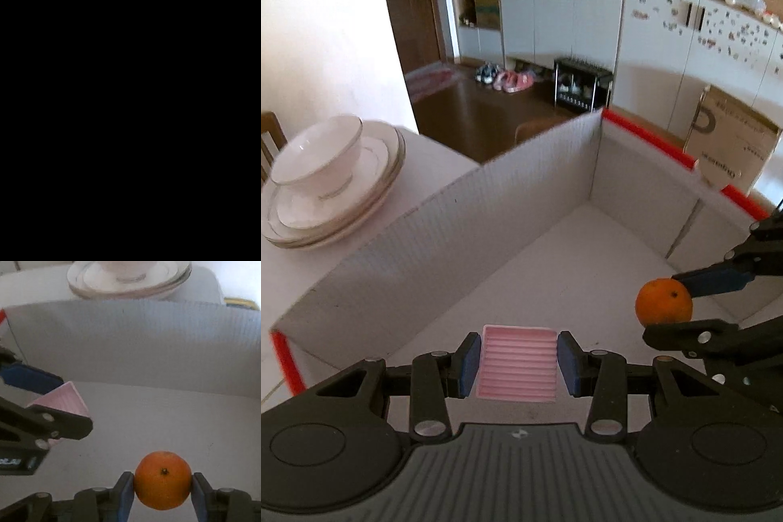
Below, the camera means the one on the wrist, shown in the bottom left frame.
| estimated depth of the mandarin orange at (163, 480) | 0.124 m |
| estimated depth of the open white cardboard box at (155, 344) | 0.241 m |
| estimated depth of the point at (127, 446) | 0.246 m |
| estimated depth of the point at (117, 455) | 0.241 m |
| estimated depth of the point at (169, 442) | 0.243 m |
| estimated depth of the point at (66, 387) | 0.193 m |
